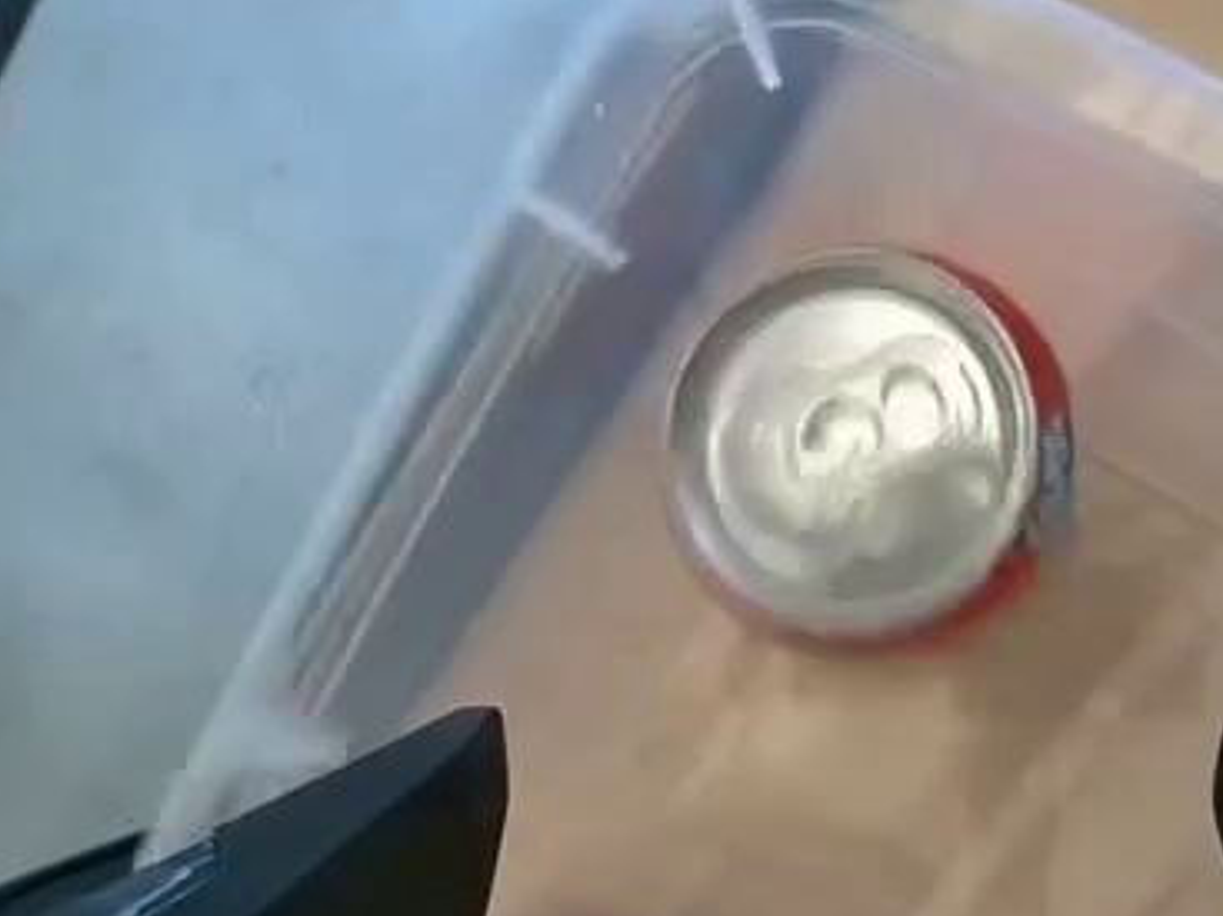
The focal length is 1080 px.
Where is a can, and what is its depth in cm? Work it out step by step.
Position in the image: (871, 438)
Endpoints: (858, 252), (884, 644)
Span in the image = √((884 − 858)² + (644 − 252)²) = 393 px
Real span ≈ 5.7 cm
Depth = focal length × real span / span in the image = 1080 × 5.7 / 393 = 15.7 cm
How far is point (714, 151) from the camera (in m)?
0.286
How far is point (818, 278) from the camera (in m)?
0.159
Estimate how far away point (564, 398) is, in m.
0.299
